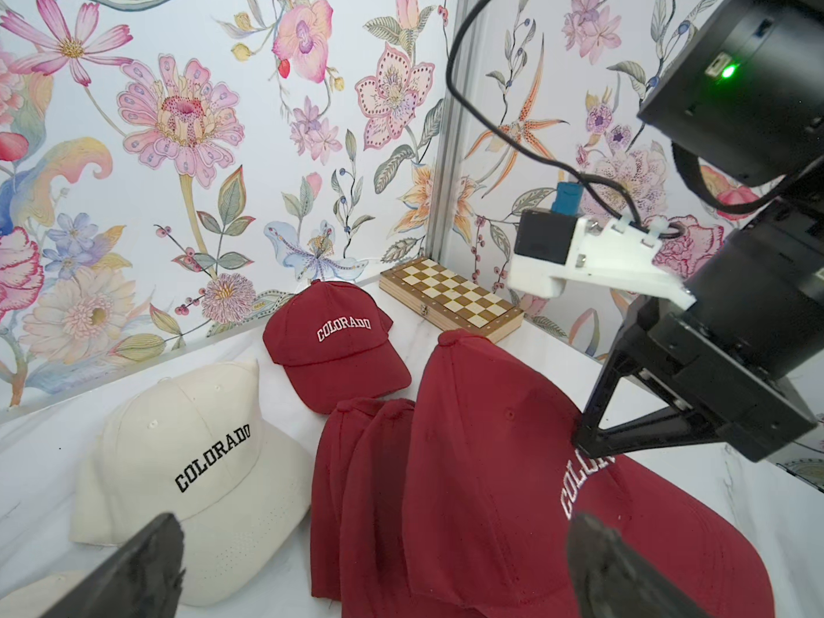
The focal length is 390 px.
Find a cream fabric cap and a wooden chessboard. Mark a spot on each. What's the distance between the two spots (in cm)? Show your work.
Cream fabric cap: at (190, 455), depth ~ 36.6 cm
Wooden chessboard: at (429, 288), depth ~ 70.1 cm
Difference in the image plane ~ 31.8 cm
Depth difference = 70.1 - 36.6 = 33.5 cm
Total distance = sqrt(difference in the image plane**2 + depth difference**2) = sqrt(31.8**2 + 33.5**2) = 46.2 cm
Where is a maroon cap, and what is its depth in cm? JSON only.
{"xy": [325, 336], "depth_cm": 53.4}
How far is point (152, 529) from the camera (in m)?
0.086
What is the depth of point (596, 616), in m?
0.084
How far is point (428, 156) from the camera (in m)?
0.792
